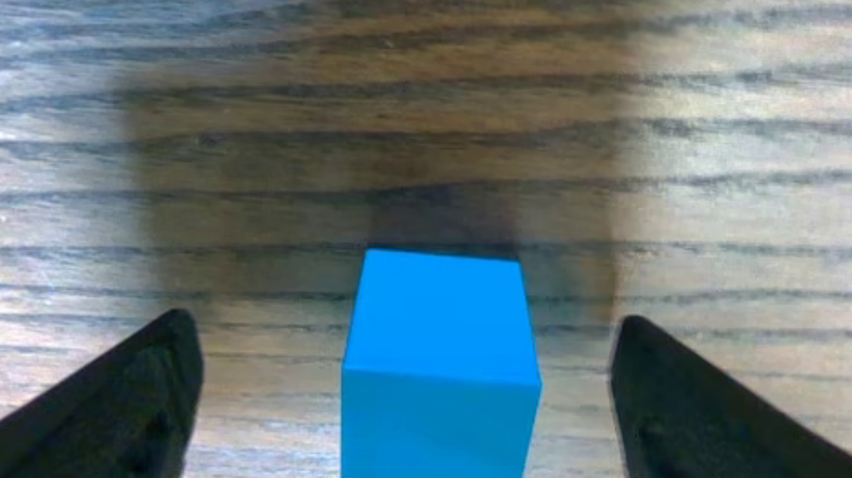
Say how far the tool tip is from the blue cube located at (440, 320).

Roughly 19mm.

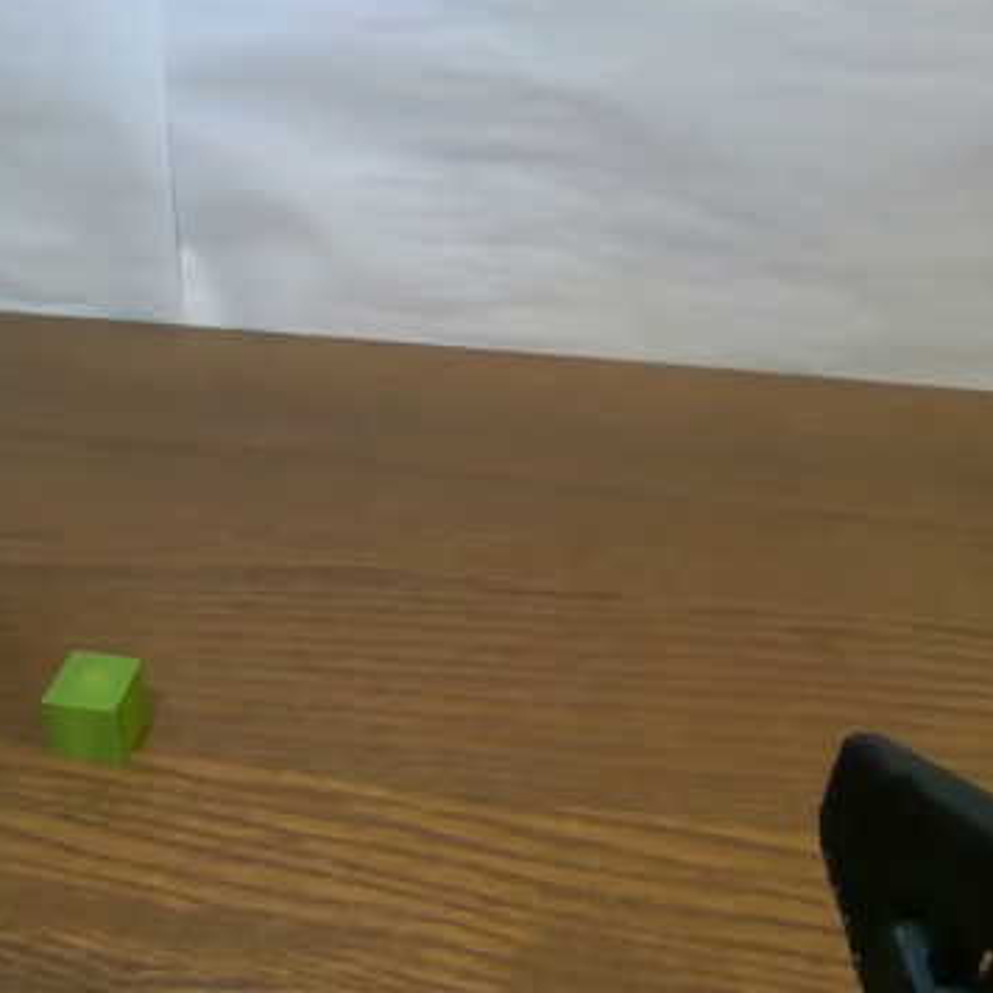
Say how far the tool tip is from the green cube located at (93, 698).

Roughly 230mm.

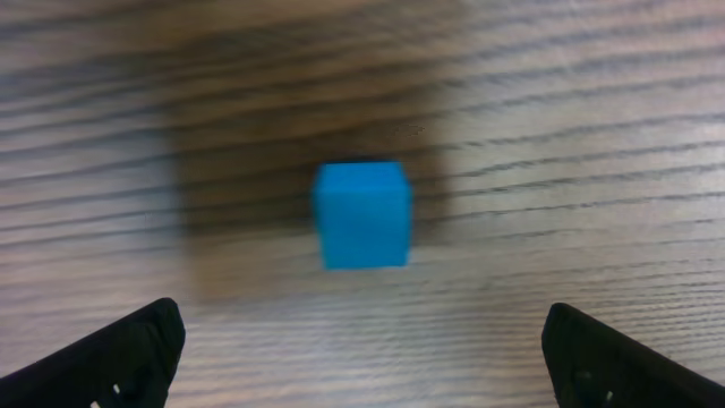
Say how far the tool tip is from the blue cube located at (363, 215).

Roughly 29mm.

